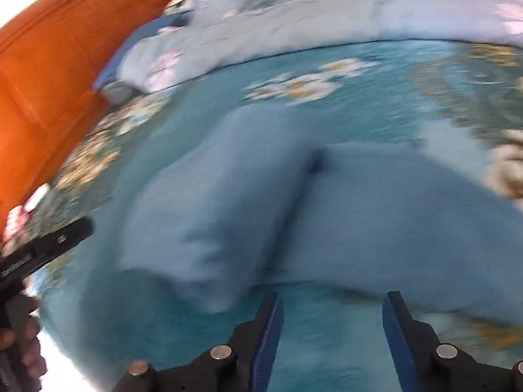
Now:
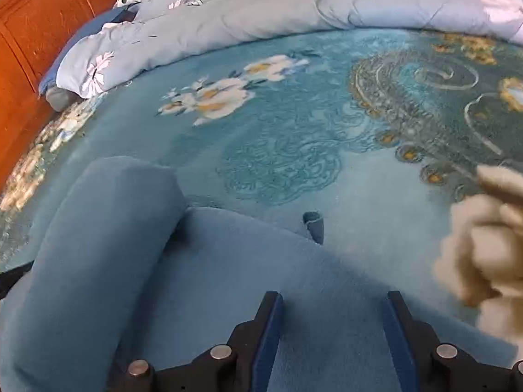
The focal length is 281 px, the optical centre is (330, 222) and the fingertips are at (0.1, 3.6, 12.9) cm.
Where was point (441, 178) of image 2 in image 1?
[483, 135]
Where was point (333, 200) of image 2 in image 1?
[419, 145]
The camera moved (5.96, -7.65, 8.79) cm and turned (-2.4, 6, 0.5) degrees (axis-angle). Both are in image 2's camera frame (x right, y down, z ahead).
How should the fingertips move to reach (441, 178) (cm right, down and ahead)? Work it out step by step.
Same point in image 1: (483, 135)
Lens distortion: too large to triangulate
Depth ≈ 18.6 cm
Right of the camera ≈ 7.9 cm
Down from the camera ≈ -3.2 cm
From the fingertips = (right, down, depth) − fingertips = (7.9, -3.2, 18.6) − (0.1, 3.6, 12.9) = (7.8, -6.8, 5.7) cm
Would closing now pinch that exact spot? no
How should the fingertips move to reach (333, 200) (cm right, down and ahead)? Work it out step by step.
Same point in image 1: (419, 145)
Lens distortion: too large to triangulate
Depth ≈ 19.0 cm
Right of the camera = (x − centre x) × depth ÷ focal length = (333 − 330) × 19.0 ÷ 281 = 0.2 cm
Down from the camera = (y − centre y) × depth ÷ focal length = (200 − 222) × 19.0 ÷ 281 = -1.5 cm
From the fingertips = (right, down, depth) − fingertips = (0.2, -1.5, 19.0) − (0.1, 3.6, 12.9) = (0.1, -5.1, 6.1) cm
Would closing now pinch that exact spot? no
